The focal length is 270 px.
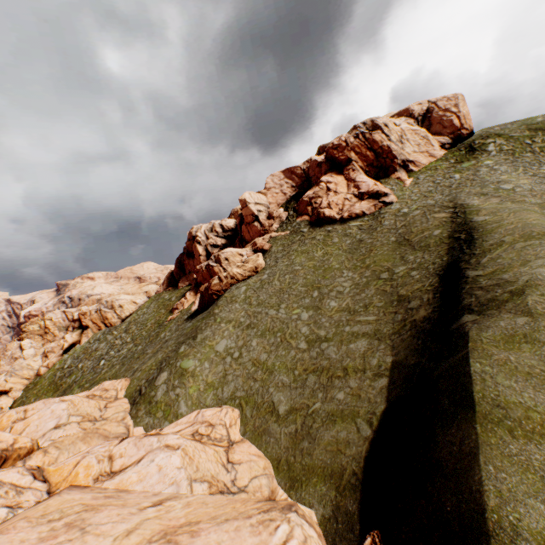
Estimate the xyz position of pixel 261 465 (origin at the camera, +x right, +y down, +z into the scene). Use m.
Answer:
(-0.61, 11.07, 15.64)

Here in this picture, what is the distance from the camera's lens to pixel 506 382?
9766 millimetres

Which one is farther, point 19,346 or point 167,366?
point 19,346

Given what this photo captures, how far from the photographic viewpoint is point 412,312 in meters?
19.5

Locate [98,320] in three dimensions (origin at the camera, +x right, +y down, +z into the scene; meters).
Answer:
(-36.95, 10.21, 57.81)

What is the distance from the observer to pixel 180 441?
15867 millimetres

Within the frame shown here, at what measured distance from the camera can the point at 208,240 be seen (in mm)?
58594

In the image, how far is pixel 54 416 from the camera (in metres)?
22.5

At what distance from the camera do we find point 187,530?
28.1 feet

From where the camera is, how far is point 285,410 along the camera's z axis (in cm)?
1894

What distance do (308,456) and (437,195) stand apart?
3355 centimetres

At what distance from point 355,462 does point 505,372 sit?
791 cm

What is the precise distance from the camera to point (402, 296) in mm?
22031

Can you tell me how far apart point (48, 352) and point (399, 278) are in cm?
6608

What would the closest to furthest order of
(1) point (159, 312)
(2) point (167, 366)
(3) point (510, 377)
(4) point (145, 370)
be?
(3) point (510, 377) → (2) point (167, 366) → (4) point (145, 370) → (1) point (159, 312)

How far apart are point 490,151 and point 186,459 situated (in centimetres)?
5079

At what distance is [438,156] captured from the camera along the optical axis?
43.8 m

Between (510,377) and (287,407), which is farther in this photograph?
(287,407)

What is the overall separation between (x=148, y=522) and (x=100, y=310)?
193ft

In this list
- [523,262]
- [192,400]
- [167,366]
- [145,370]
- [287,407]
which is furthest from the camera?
[145,370]

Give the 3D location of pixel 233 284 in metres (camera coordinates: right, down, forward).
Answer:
(-5.23, 1.67, 36.81)

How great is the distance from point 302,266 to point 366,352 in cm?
1646

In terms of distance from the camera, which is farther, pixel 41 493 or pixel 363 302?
pixel 363 302
